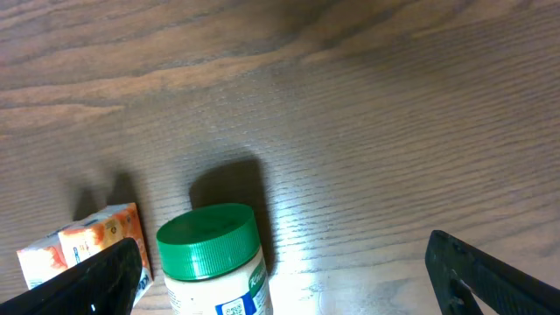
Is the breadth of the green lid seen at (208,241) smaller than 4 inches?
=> Yes.
